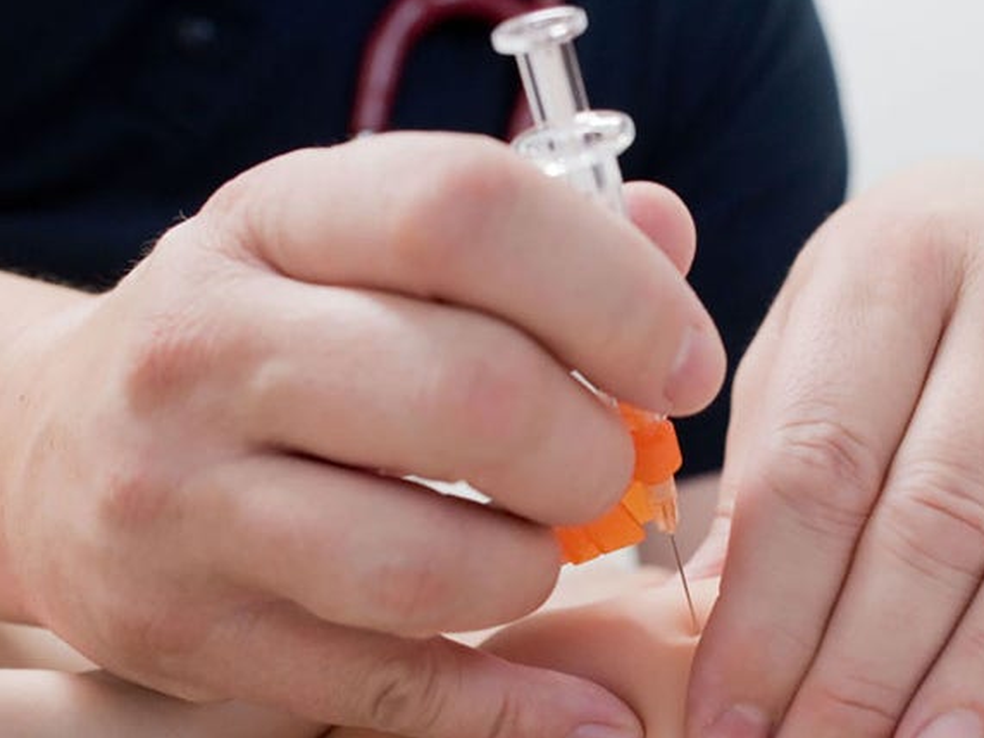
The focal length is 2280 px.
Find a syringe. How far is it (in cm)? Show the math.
Pixel: (595, 178)
Edges: (548, 12), (693, 618)
Size in pixels = sqrt((693 - 548)^2 + (618 - 12)^2) = 623 px
Real size: about 10.0 cm
Distance from the camera = focal length * real size / size in pixels = 2280 * 10.0 / 623 = 36.6 cm
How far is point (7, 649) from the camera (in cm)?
47.4
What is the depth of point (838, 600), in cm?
40.5
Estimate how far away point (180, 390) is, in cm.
36.0
